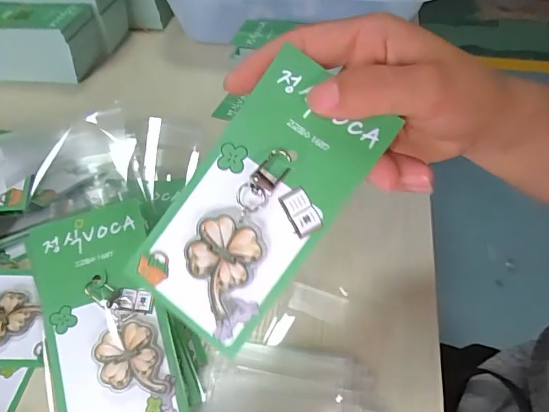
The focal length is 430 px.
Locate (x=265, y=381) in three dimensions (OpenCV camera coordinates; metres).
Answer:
(-0.005, 0.099, 0.242)

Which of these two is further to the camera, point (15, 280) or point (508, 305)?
point (508, 305)

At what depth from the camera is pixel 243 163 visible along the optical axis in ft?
0.655

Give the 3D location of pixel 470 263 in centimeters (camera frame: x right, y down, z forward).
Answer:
(54.1, 15.9, 119.3)

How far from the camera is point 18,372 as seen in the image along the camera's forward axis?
0.834 feet

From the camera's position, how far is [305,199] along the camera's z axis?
0.193 m

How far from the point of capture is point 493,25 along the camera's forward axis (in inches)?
80.32

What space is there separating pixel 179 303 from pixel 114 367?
2.72 inches

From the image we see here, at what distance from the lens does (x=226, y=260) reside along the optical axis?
191mm

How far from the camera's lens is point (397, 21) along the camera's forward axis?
196mm

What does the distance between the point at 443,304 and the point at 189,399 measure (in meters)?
1.107

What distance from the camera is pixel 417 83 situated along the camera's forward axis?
18.4cm

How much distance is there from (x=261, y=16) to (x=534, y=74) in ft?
5.391

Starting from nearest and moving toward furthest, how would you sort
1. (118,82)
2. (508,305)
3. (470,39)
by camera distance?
1. (118,82)
2. (508,305)
3. (470,39)

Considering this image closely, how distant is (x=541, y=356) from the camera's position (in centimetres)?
31.1

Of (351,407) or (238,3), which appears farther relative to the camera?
(238,3)

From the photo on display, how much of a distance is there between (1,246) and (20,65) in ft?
0.783

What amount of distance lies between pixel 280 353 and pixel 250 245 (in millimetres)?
94

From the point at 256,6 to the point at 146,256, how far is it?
35.5 centimetres

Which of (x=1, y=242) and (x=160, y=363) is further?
(x=1, y=242)

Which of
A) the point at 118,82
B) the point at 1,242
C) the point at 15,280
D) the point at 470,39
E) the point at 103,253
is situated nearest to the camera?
the point at 103,253

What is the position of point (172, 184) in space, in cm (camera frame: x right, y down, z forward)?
(-7.6, -1.6, 32.3)

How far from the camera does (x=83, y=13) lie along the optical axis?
1.555 feet
